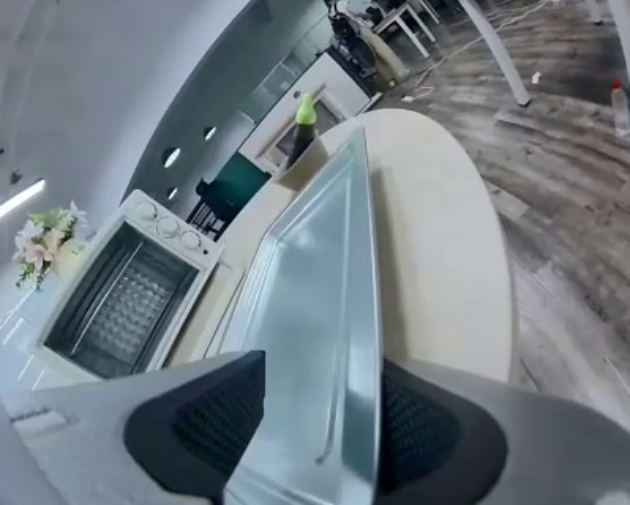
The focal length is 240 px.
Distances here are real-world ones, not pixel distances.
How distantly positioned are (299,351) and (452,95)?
7.343ft

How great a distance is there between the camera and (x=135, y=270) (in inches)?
24.88

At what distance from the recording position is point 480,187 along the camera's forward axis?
0.401 feet

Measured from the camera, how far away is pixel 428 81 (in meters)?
2.02

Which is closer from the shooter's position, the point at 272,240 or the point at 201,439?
the point at 201,439

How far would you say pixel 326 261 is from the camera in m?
0.17

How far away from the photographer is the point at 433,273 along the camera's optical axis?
0.12m

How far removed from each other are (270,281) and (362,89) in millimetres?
3377

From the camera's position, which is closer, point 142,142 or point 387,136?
point 387,136

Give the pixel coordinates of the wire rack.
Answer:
(131, 299)

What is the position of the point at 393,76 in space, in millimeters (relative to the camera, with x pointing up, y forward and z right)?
(2374, 2659, 1083)

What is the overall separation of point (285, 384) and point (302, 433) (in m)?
0.03

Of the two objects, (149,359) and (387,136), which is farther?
(149,359)

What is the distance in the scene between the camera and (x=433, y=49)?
7.854ft

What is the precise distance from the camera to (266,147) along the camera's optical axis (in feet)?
7.91

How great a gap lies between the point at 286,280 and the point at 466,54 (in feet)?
9.66

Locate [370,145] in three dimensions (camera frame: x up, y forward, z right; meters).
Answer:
(0.137, 0.285, 0.072)

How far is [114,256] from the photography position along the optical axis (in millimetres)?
471
